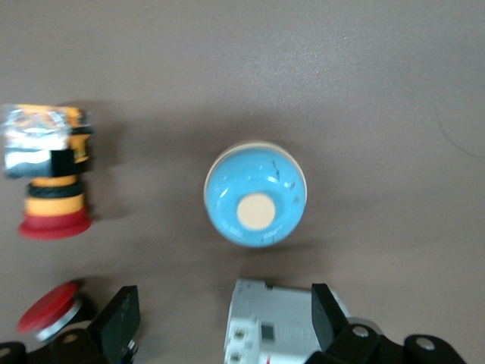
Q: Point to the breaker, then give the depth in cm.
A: (276,322), 17.3 centimetres
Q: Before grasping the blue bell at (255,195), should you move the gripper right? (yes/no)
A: yes
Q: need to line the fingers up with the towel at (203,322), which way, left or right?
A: towel not found
